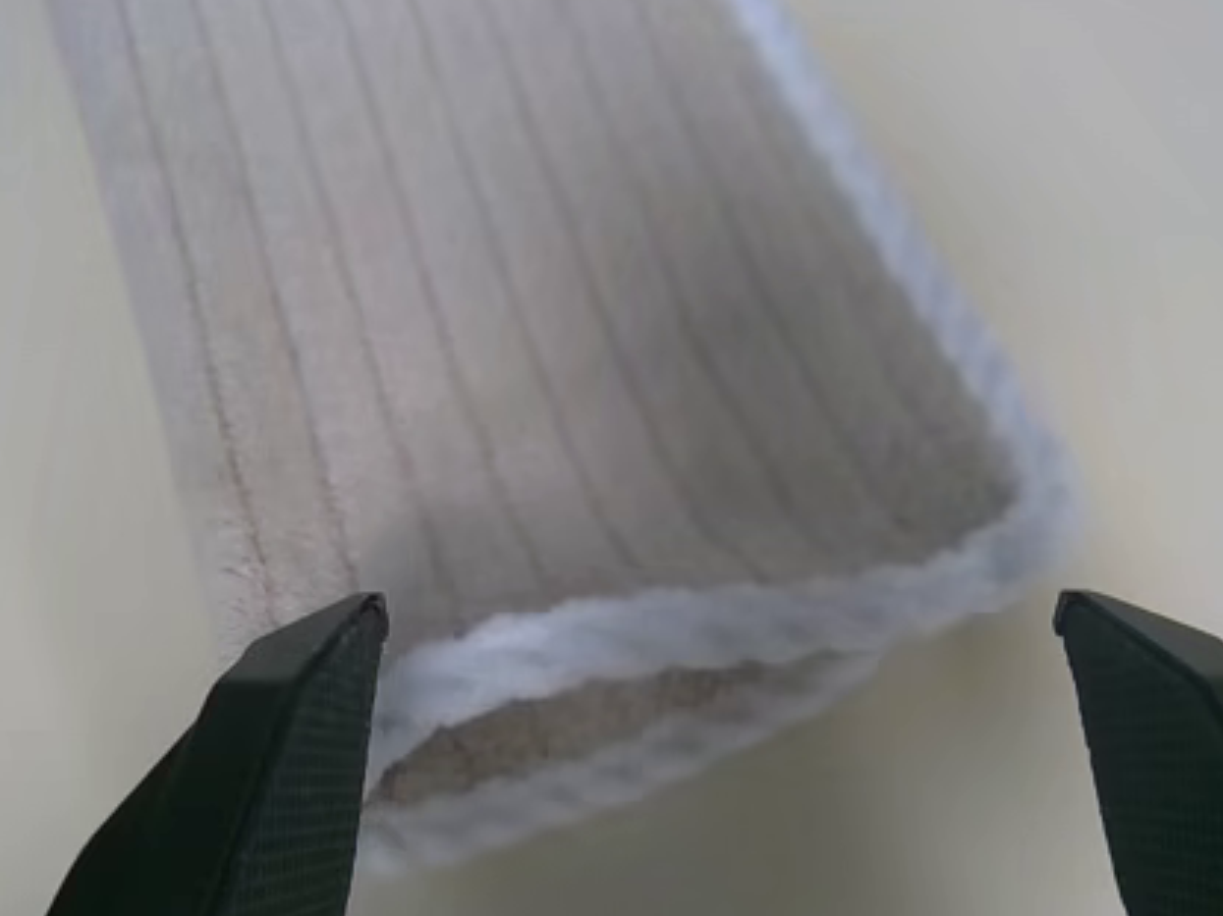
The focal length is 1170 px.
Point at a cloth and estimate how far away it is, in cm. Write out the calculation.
Location: (555, 331)
Edges: (158, 381), (885, 189)
Size in the image = √((885 - 158)² + (381 - 189)²) = 752 px
Real size ≈ 12.9 cm
Distance from the camera = focal length · real size / size in the image = 1170 · 12.9 / 752 = 20.1 cm
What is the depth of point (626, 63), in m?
0.211
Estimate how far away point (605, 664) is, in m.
0.176
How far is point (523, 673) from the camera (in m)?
0.176
